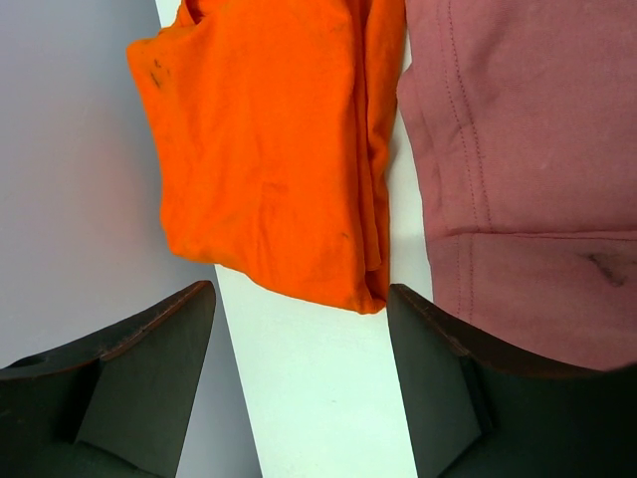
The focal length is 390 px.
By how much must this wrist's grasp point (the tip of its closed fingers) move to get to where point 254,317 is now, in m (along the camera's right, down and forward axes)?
(-0.049, 0.048, 0.205)

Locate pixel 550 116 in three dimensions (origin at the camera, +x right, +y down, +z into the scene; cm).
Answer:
(9.5, -5.2, 15.4)

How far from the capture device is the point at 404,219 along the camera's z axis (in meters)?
0.217

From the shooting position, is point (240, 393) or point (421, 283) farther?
point (240, 393)

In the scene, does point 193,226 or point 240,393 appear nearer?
point 193,226

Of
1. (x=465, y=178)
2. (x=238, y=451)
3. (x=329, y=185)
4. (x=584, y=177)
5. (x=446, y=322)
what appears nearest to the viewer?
(x=446, y=322)

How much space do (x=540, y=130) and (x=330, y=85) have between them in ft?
0.329

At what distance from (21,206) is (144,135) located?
13.1 centimetres

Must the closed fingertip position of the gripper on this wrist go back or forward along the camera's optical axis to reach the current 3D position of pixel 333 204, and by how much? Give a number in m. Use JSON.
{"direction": "forward", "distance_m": 0.061}

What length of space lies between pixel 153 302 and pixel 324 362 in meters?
0.207

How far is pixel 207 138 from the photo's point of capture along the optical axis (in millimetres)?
318

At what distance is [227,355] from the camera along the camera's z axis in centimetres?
44.9

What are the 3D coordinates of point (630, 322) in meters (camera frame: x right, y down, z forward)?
(0.120, 0.029, 0.146)

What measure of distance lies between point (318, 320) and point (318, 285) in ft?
0.191

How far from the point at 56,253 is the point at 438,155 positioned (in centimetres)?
33.6

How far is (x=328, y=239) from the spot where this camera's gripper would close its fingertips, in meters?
0.075

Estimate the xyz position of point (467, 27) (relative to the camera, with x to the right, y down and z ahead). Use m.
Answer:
(0.064, -0.092, 0.162)

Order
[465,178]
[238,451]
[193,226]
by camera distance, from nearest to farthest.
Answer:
[465,178] → [193,226] → [238,451]

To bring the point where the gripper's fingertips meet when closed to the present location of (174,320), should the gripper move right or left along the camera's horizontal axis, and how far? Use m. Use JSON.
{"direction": "left", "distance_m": 0.034}

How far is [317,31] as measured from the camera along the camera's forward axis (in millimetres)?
196

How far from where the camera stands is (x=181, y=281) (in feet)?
1.380

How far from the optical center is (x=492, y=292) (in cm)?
18.4

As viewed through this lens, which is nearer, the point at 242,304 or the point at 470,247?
the point at 470,247

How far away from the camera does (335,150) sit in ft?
0.660

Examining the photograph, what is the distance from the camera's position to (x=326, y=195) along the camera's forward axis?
8.43 inches

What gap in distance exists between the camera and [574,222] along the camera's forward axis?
0.156 m

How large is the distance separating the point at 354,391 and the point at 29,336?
28.1 centimetres
